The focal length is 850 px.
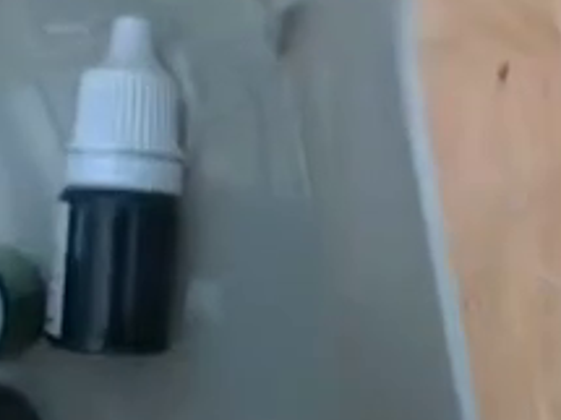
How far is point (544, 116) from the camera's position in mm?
138

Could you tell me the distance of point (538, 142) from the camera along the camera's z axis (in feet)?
0.450

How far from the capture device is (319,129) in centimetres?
13.0

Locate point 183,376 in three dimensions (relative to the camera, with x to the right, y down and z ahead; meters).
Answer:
(-0.015, 0.026, 0.131)

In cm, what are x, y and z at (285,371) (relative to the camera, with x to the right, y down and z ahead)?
(0.1, 2.5, 13.1)

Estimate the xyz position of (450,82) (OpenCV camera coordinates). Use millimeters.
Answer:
(24, -18, 138)

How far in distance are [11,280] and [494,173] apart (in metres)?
0.073

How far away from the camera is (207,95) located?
0.134 meters

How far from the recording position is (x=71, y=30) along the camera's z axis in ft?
0.437

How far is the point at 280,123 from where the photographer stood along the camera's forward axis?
13.4 centimetres

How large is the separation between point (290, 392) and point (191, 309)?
0.020 metres

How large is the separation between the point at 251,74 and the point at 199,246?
27 mm

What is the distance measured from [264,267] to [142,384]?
1.04 inches

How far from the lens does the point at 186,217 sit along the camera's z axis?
5.25 inches

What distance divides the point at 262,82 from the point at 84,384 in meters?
0.054

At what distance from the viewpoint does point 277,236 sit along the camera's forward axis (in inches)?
5.23

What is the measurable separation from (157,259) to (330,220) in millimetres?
26

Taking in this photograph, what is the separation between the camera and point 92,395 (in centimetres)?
13.0
